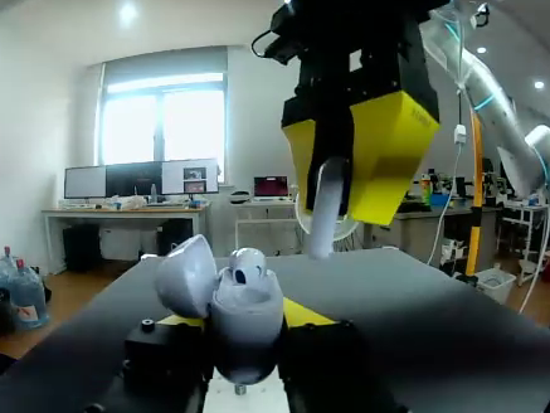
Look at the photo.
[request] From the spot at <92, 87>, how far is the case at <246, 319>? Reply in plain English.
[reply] The real-world distance between the spot at <92, 87> and the case at <246, 319> is approximately 363 cm.
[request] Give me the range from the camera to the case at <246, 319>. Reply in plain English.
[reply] Relative to the camera, the case at <246, 319> sits at a depth of 8 cm.
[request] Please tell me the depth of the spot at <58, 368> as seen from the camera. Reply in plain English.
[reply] The depth at the spot at <58, 368> is 17 cm.
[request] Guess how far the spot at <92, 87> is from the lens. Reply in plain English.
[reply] From the lens, the spot at <92, 87> is about 249 cm away.
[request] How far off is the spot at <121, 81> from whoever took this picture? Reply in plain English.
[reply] The spot at <121, 81> lies at roughly 258 cm from the camera.
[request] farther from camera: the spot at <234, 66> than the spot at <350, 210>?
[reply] Yes
